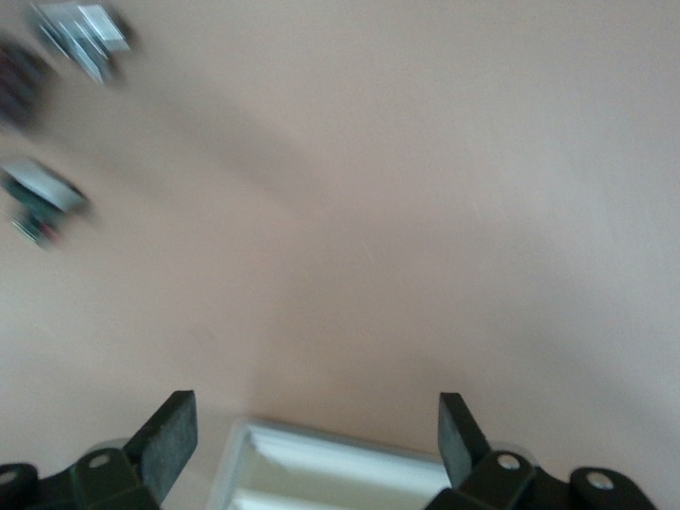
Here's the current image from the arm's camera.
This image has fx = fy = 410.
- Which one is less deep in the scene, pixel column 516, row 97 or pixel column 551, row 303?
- pixel column 516, row 97
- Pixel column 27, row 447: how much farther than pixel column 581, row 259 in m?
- 0.128 m
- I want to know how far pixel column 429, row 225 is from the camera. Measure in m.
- 0.346 m
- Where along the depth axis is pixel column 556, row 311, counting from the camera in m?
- 0.370 m
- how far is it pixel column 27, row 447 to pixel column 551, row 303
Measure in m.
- 0.595 m
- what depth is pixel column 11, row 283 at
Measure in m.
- 0.391 m
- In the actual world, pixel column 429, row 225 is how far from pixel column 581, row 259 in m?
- 0.134 m
